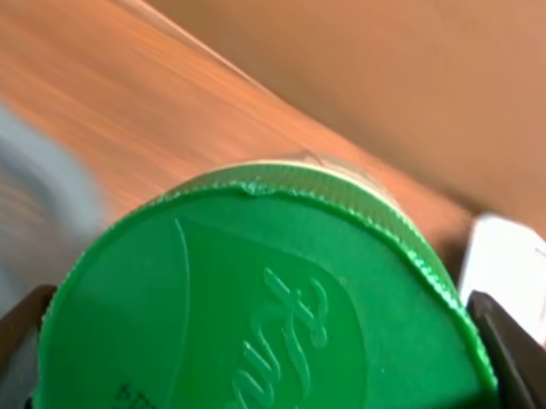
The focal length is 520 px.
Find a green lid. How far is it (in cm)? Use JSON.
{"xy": [257, 306], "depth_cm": 7.4}
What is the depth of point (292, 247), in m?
0.074
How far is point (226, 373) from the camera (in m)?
0.074
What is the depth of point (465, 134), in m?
0.608
